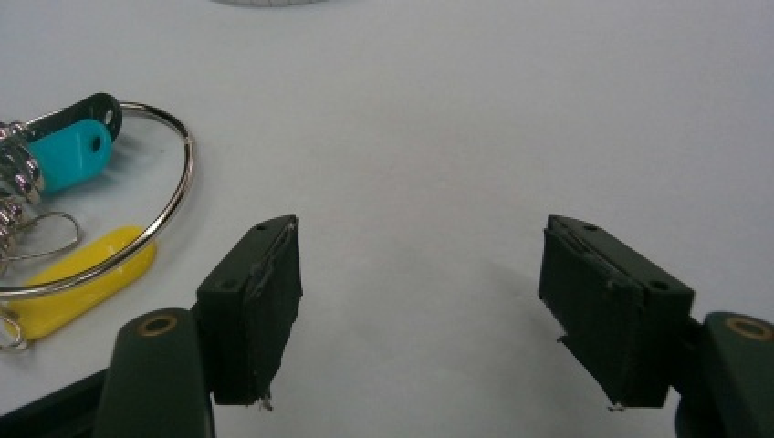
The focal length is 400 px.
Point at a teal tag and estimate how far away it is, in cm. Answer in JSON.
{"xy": [72, 152], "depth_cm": 14.3}
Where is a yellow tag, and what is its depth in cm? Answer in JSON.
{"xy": [46, 312], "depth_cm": 12.2}
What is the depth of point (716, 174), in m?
0.130
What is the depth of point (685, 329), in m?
0.065
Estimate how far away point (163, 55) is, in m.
0.187
